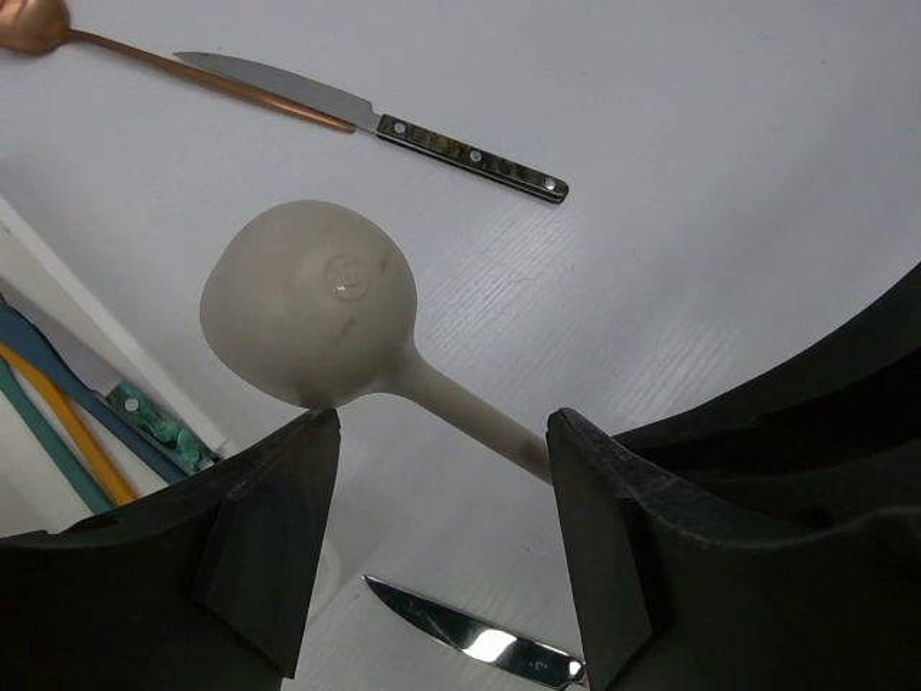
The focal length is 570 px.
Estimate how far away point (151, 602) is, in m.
0.06
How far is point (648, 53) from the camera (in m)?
0.36
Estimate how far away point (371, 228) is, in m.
0.12
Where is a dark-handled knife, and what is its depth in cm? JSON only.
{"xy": [327, 100], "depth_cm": 32.1}
